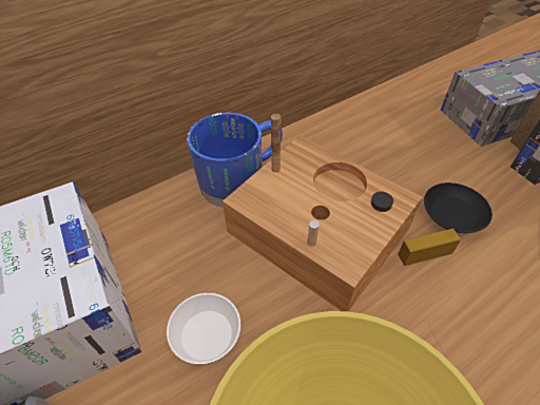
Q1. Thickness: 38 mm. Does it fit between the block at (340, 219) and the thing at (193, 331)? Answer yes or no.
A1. Yes

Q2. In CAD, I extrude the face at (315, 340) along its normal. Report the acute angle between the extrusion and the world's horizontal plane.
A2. Around 37°

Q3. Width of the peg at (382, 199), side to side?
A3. Around 21 mm

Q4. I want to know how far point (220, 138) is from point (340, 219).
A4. Around 178 mm

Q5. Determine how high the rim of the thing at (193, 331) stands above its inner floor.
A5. Around 18 mm

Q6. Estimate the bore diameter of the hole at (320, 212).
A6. Around 18 mm

